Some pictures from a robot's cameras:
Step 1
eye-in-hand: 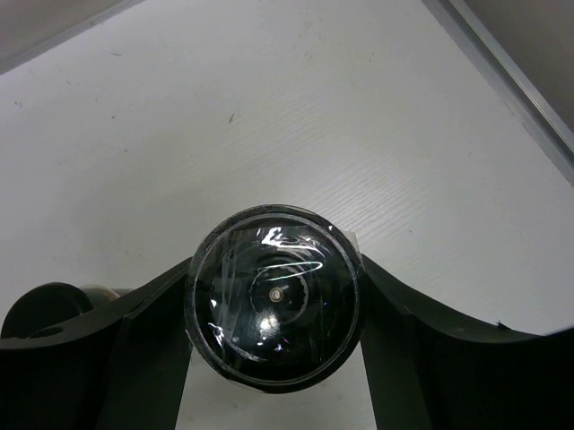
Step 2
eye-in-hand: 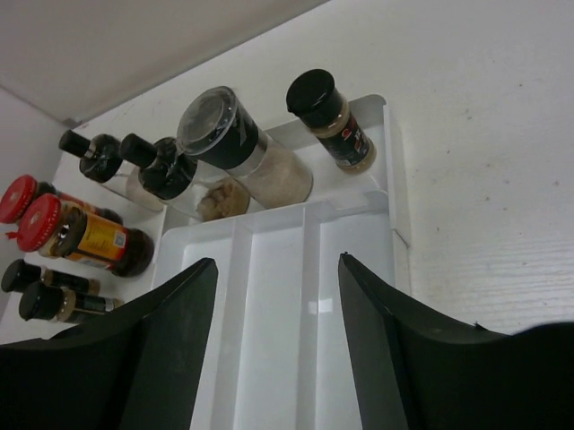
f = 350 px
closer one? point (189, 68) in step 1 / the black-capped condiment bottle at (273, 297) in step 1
the black-capped condiment bottle at (273, 297) in step 1

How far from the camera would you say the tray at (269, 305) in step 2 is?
336 millimeters

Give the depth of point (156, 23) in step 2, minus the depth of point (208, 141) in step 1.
289 millimeters

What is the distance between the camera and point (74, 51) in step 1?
294 millimeters

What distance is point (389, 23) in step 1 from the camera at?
291 millimeters

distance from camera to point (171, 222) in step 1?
260 millimeters

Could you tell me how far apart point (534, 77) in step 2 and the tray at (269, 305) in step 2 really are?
303 millimeters

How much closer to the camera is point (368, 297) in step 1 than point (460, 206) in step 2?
168 millimeters

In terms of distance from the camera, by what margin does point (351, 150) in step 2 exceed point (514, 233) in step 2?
55 millimeters

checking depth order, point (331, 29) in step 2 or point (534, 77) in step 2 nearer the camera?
point (534, 77) in step 2

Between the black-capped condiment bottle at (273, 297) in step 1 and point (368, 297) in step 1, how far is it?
31 millimeters

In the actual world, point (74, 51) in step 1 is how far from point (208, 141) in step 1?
145 millimeters

